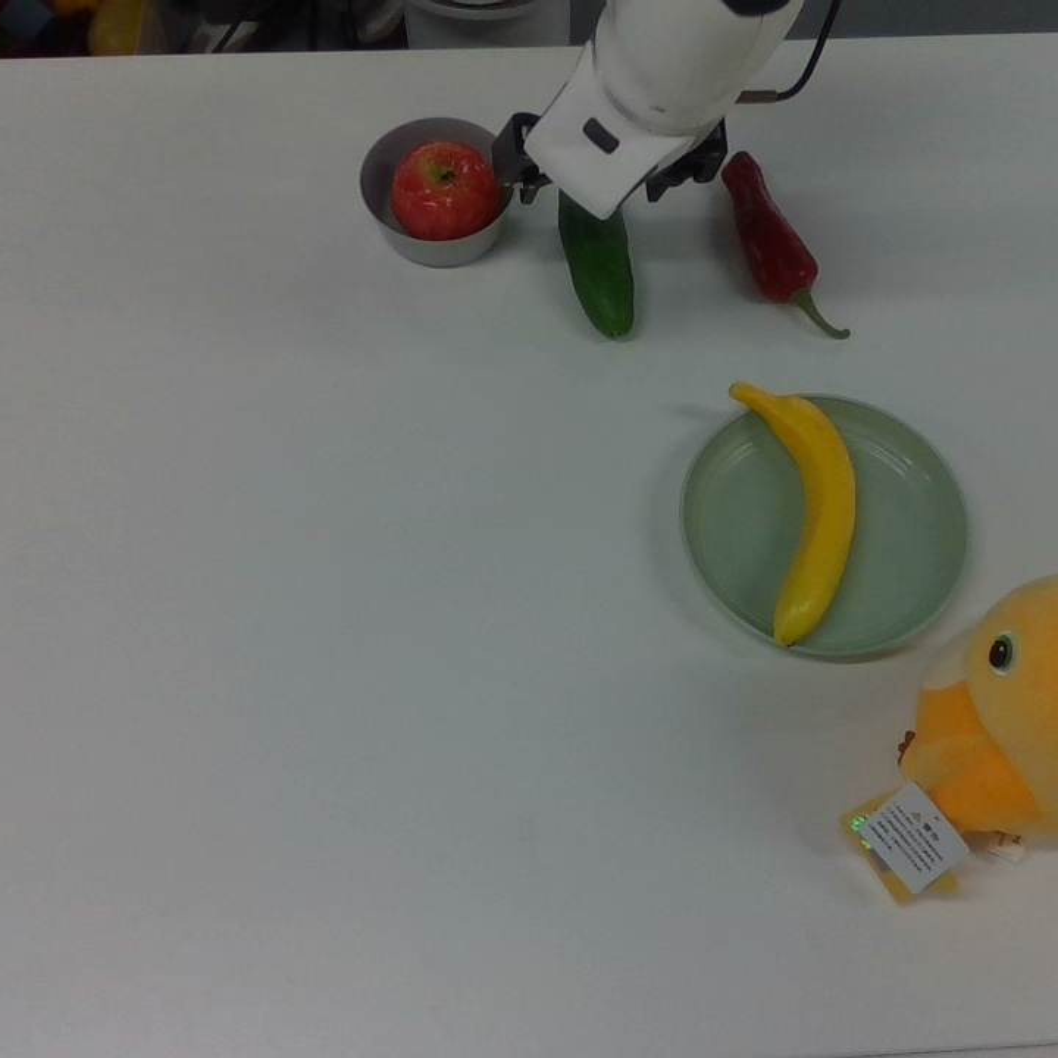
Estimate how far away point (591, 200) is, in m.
0.740
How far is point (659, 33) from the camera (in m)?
0.642
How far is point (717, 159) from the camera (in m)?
0.869
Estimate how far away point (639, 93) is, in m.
0.704
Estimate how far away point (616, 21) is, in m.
0.674
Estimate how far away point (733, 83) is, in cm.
67.4
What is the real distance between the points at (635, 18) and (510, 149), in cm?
20.8
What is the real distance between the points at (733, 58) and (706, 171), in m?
0.245
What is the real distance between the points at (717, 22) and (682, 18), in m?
0.018
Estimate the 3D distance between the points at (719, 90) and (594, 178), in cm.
9.0
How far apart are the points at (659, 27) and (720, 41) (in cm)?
3.2
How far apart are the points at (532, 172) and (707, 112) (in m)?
0.193
